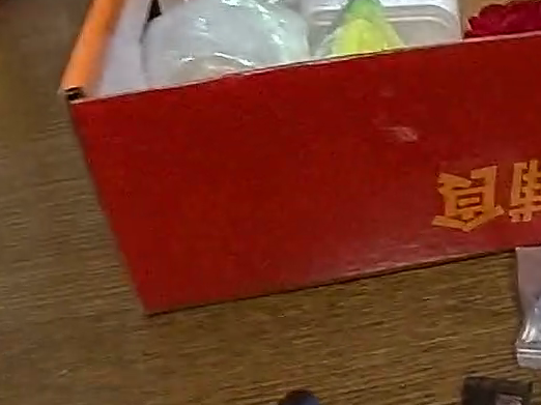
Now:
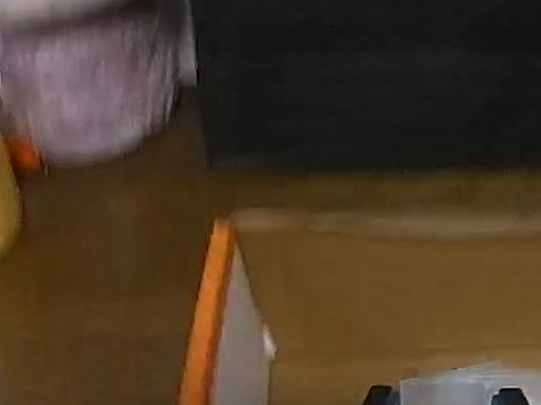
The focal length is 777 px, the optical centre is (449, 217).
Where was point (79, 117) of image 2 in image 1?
out of view
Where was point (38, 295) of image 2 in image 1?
[10, 42]
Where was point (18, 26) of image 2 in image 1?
out of view
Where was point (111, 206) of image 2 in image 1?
out of view
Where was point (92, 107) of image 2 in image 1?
out of view
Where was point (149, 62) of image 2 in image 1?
out of view
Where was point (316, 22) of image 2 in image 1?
out of view
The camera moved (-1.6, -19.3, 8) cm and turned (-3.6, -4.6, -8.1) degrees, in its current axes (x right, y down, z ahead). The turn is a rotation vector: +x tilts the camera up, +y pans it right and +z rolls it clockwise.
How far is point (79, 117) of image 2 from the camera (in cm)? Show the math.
Match in image 1: out of view, so can't triangulate
Depth by eye: about 37.7 cm
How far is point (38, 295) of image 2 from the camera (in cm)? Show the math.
Match in image 1: (10, 42)
Lens distortion: too large to triangulate
Depth by eye: about 31.7 cm
